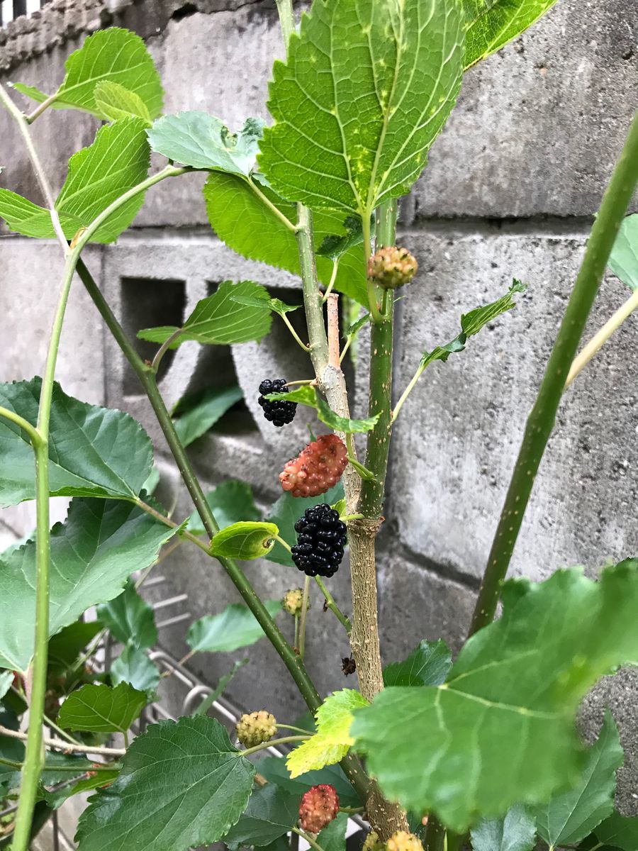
camera range to the green stem near [200, 493]: 341mm
the mulberry fruit cluster near [319, 541] length estimate: 21mm
the mulberry fruit cluster near [319, 541] depth: 276mm
the mulberry fruit cluster near [319, 541] width (real): 14mm
the red unripe mulberry near [315, 467] grasp width: 13mm
